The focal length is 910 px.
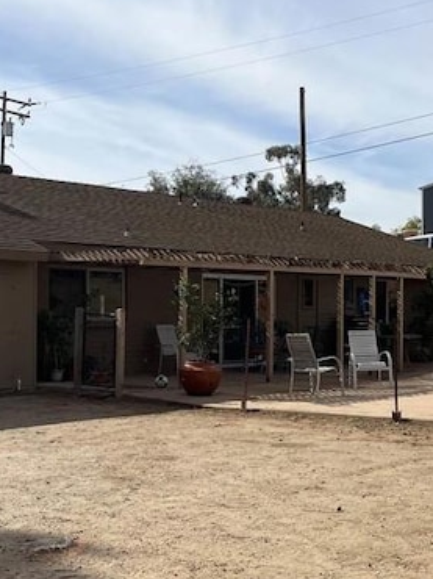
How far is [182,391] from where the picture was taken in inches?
569

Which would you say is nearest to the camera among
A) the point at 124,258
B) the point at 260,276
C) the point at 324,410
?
the point at 324,410

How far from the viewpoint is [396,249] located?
23.7m

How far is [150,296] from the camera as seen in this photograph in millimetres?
17789

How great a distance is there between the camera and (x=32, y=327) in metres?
15.4

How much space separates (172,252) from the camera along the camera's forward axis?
55.1 feet

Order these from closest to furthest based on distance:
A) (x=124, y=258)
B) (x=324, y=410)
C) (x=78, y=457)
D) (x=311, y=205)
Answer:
(x=78, y=457), (x=324, y=410), (x=124, y=258), (x=311, y=205)

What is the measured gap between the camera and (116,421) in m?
11.6

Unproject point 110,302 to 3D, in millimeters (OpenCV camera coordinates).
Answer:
(-1971, 256, 17170)

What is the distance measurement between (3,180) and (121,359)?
6.86 m

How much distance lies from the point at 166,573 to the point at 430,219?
41594 mm

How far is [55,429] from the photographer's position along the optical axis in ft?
35.5

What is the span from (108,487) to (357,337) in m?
8.84

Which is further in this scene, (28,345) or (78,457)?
(28,345)

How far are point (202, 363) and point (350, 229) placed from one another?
40.7 feet

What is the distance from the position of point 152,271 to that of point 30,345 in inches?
131

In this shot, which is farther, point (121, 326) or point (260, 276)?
point (260, 276)

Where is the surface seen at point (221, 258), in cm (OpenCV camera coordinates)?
(9, -55, 1665)

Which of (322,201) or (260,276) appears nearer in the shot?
(260,276)

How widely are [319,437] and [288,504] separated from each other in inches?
140

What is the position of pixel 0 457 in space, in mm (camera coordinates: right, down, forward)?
(-2073, 1624, 8881)

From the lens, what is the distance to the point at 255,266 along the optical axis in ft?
54.5

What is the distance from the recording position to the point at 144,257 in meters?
15.7
